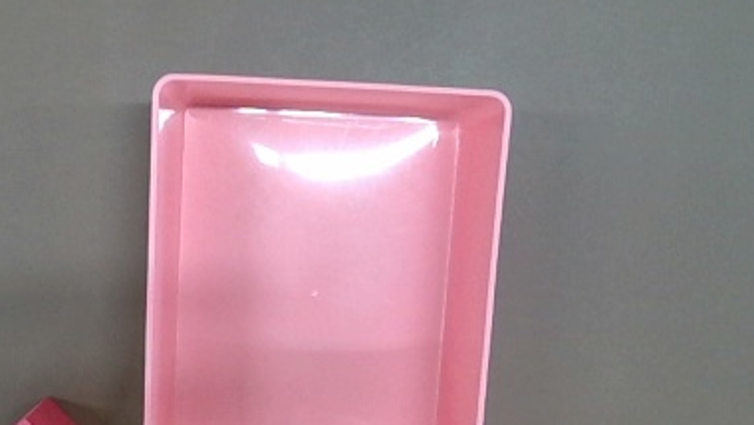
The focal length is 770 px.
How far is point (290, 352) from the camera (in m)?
0.634
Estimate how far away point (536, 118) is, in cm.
60.6
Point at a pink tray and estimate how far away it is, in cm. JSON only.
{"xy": [328, 211], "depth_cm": 61.6}
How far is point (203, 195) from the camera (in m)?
0.616
